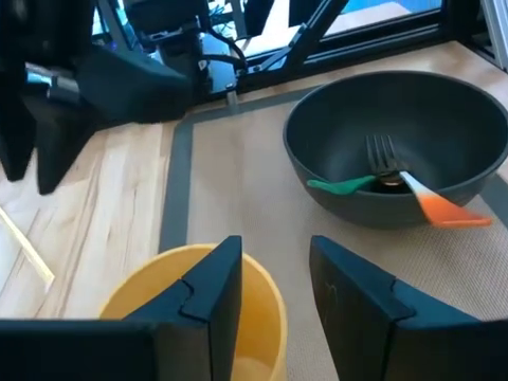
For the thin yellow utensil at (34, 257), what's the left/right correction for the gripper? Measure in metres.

Best guess: 0.219 metres to the left.

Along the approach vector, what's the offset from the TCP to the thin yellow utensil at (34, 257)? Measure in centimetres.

Estimated 19.4 centimetres.

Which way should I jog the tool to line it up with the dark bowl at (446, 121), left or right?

Confirmed: right.

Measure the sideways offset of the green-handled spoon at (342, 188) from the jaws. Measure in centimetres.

Roughly 4.7 centimetres to the right for the green-handled spoon at (342, 188).

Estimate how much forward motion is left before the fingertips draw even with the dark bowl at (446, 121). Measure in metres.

0.179 metres or so.

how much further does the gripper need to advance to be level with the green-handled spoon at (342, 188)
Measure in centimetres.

About 9.7 centimetres.

